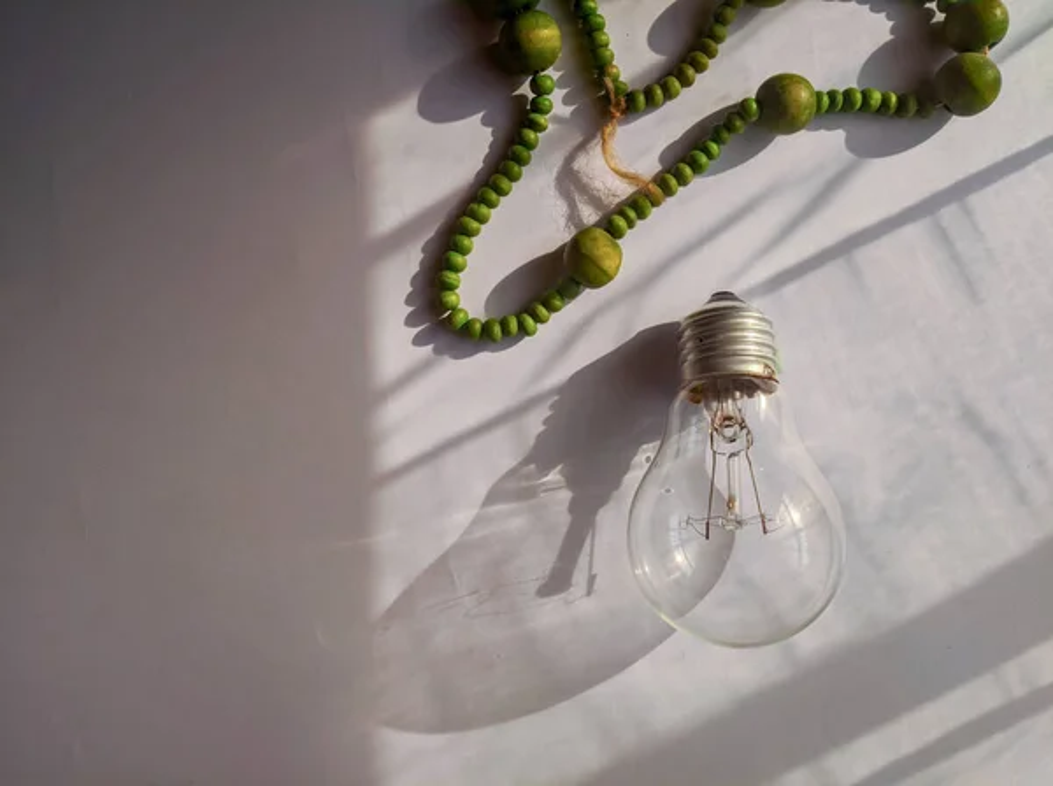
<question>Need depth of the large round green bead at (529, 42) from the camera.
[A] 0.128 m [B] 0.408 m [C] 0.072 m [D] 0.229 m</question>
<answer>[B]</answer>
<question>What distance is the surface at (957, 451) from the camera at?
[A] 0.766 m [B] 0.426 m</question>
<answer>[B]</answer>
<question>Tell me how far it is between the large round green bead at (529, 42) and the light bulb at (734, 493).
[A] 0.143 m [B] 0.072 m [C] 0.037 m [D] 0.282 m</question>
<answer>[A]</answer>
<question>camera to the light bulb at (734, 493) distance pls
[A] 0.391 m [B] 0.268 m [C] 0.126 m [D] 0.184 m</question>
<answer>[A]</answer>
